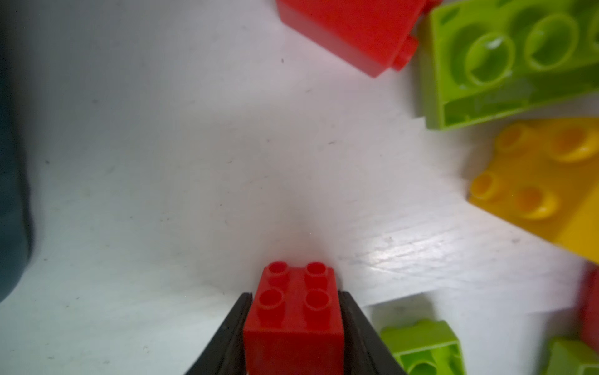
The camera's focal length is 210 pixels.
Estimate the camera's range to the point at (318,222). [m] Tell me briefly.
0.090 m from the camera.
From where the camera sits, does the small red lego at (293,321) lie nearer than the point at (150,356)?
yes
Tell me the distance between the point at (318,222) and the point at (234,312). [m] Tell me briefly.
~0.046 m
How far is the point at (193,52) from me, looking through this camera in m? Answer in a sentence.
The camera is 0.078 m from the point at (193,52).
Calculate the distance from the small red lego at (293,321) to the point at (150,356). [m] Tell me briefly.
Around 0.103 m, point to point.
